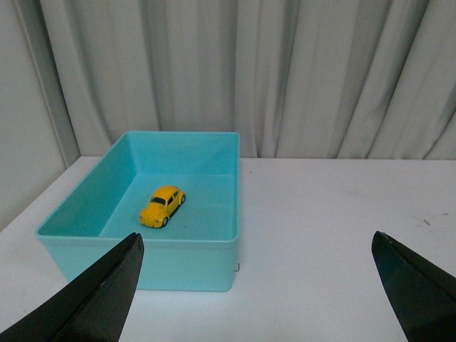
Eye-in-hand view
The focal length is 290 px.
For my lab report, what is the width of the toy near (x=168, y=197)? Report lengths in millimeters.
46 millimeters
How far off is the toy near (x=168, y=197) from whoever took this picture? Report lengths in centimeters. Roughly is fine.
48 centimeters
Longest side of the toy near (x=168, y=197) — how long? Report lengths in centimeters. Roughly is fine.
8 centimeters
